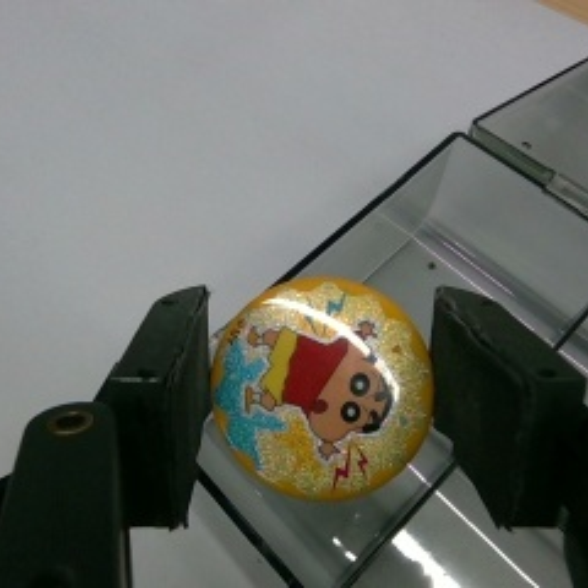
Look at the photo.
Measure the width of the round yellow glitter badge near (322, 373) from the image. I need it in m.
Around 0.039 metres across.

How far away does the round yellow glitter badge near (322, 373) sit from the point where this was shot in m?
It's about 0.091 metres away.

